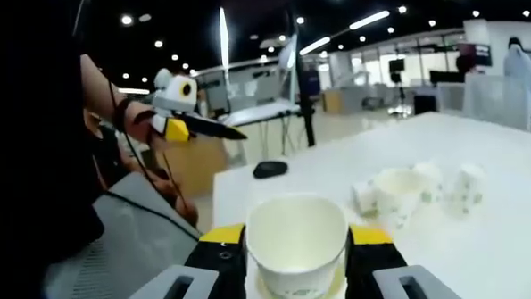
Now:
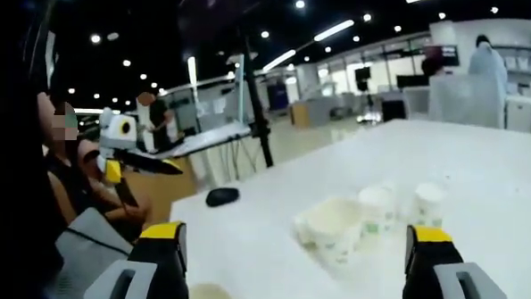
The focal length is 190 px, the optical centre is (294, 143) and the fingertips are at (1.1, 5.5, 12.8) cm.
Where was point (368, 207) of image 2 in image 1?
[424, 178]
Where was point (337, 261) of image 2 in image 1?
[396, 226]
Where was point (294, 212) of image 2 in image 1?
[347, 186]
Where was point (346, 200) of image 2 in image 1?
[406, 171]
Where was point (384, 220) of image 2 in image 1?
[436, 190]
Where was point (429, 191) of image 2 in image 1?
[473, 169]
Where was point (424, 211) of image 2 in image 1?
[468, 186]
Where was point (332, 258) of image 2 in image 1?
[392, 222]
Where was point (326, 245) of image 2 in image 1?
[391, 209]
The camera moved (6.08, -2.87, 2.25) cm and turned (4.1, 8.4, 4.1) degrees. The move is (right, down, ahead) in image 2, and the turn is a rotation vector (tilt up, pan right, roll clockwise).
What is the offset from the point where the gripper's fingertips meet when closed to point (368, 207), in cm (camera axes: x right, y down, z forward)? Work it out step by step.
Match in image 1: (424, 178)
Lens distortion: too large to triangulate
Depth ≈ 21.6 cm
Right of the camera ≈ 9.3 cm
Down from the camera ≈ 8.1 cm
Offset = (right, down, depth) - fingertips = (9.3, 8.1, 21.6) - (1.1, 5.5, 12.8) = (8.2, 2.6, 8.8) cm
Between the fingers? no
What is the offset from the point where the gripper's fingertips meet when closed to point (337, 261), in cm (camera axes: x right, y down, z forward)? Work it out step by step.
Match in image 1: (396, 226)
Lens distortion: too large to triangulate
Depth ≈ 20.5 cm
Right of the camera ≈ 5.6 cm
Down from the camera ≈ 15.3 cm
Offset = (right, down, depth) - fingertips = (5.6, 15.3, 20.5) - (1.1, 5.5, 12.8) = (4.5, 9.8, 7.7) cm
Between the fingers? no
